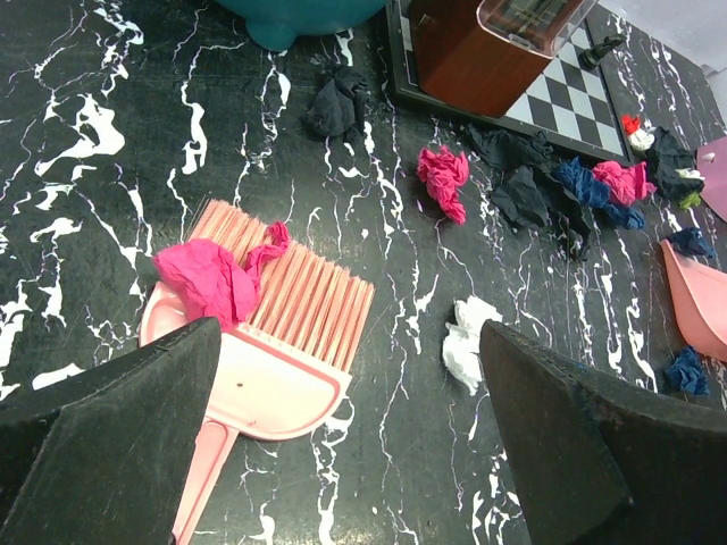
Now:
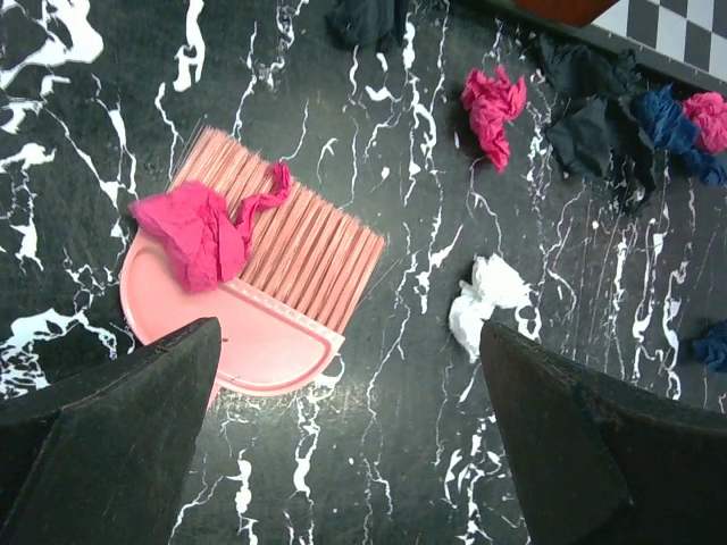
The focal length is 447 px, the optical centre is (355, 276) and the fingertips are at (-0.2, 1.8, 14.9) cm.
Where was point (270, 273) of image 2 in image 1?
[277, 318]
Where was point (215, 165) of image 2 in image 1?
[222, 226]
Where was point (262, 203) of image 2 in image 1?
[267, 253]
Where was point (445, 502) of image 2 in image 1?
out of view
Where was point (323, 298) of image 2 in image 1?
[327, 339]
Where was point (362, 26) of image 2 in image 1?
[331, 121]
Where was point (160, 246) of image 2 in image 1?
[177, 296]
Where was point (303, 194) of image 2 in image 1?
[299, 249]
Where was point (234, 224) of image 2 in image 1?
[244, 269]
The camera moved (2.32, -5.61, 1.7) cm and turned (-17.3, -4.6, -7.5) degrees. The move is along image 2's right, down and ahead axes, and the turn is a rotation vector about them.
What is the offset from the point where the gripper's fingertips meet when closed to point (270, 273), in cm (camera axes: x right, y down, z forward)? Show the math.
In image 1: (277, 318)
Lens distortion: small
With the camera's turn undone = (277, 318) rotated by (17.3, 4.6, 7.5) degrees = (317, 174)
Parallax in y = 174 - 273 = -99 px
Pixels from centre = 174 - 276 = -102 px
Depth = (focal length * move down - pixels from centre * move ahead) / parallax = (447 * (-5.61) - (-102) * 1.7) / (-99) = (-2507.67 - (-173.4)) / (-99) = -2334.27 / (-99) = 23.6 cm
Right of the camera = (x - centre x) * depth / focal length = (270 - 355) * 23.6 / 447 = -4.5 cm
Down from the camera = (y - centre y) * depth / focal length = (273 - 276) * 23.6 / 447 = -0.2 cm
Offset = (right, down, depth) - fingertips = (-4.5, -0.2, 23.6) - (-0.2, 1.8, 14.9) = (-4.3, -2.0, 8.7) cm
If I closed now, would that point be between the fingertips? no
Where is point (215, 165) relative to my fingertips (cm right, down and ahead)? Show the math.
In image 1: (222, 226)
Lens distortion: small
With the camera's turn undone = (222, 226) rotated by (17.3, 4.6, 7.5) degrees = (268, 66)
Parallax in y = 66 - 165 = -99 px
Pixels from centre = 66 - 276 = -210 px
Depth = (focal length * move down - pixels from centre * move ahead) / parallax = (447 * (-5.61) - (-210) * 1.7) / (-99) = (-2507.67 - (-357)) / (-99) = -2150.67 / (-99) = 21.7 cm
Right of the camera = (x - centre x) * depth / focal length = (215 - 355) * 21.7 / 447 = -6.8 cm
Down from the camera = (y - centre y) * depth / focal length = (165 - 276) * 21.7 / 447 = -5.4 cm
Offset = (right, down, depth) - fingertips = (-6.8, -5.4, 21.7) - (-0.2, 1.8, 14.9) = (-6.6, -7.2, 6.8) cm
If I closed now, would that point be between the fingertips? no
